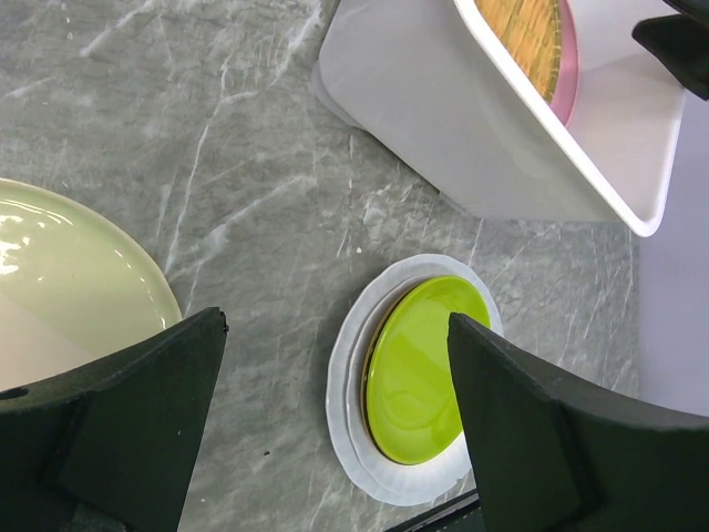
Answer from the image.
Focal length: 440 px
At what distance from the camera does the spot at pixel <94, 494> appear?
7.6cm.

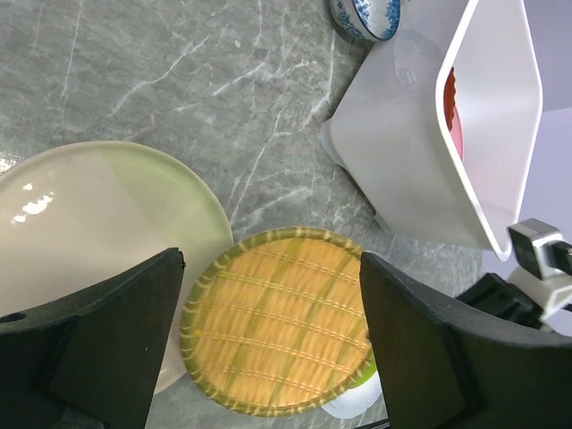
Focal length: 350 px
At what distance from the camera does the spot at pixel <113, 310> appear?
9.1cm.

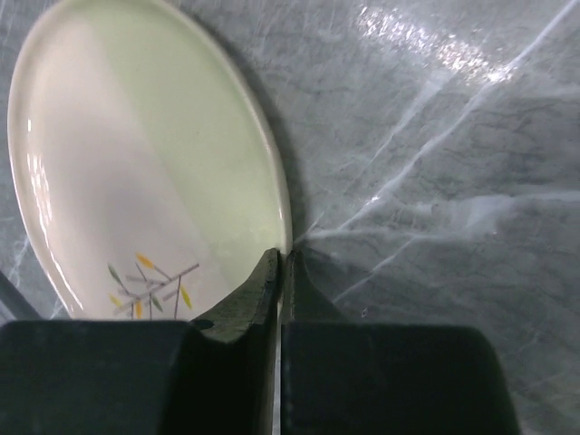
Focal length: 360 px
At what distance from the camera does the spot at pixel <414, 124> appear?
11.8cm.

